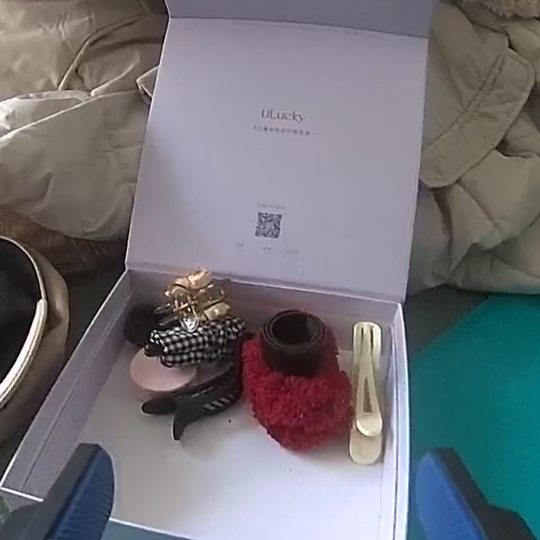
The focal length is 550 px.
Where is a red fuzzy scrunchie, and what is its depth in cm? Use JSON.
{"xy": [304, 413], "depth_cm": 34.7}
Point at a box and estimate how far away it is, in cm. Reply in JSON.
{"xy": [285, 119], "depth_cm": 42.4}
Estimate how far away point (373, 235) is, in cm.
41.7
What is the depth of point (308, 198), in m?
0.422
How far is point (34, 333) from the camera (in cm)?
32.7
